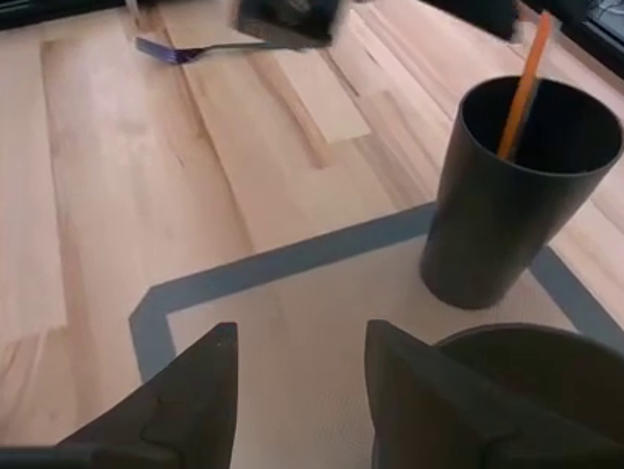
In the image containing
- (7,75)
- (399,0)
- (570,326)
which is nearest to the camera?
(570,326)

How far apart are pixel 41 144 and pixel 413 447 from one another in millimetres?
447

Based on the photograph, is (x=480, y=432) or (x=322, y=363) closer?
(x=480, y=432)

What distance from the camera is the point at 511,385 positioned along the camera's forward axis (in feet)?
0.811

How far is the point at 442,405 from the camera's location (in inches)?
2.83

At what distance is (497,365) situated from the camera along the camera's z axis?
0.244 metres

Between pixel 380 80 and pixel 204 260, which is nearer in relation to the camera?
pixel 204 260

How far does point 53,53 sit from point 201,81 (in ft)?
0.570

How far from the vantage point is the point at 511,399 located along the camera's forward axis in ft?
0.235

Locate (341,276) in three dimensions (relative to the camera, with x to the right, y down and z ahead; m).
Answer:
(0.019, 0.029, 0.353)

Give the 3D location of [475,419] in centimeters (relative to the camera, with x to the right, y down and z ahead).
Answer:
(2.1, 2.4, 6.6)

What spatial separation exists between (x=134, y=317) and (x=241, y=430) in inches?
4.17

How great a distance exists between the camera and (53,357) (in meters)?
0.304

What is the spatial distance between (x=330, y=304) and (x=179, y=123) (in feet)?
0.742

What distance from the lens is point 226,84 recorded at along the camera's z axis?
48.8 centimetres

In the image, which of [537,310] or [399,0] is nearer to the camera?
[537,310]

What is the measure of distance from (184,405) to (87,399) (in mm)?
265

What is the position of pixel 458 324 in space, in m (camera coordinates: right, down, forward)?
(0.093, 0.059, 0.335)

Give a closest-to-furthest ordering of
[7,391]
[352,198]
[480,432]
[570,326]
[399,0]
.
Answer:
[480,432], [7,391], [570,326], [352,198], [399,0]

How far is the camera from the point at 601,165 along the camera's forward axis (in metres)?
0.261

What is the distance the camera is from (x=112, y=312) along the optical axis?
1.070 ft

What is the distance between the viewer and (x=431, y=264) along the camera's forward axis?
1.092 feet

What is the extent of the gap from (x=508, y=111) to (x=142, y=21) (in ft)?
1.433
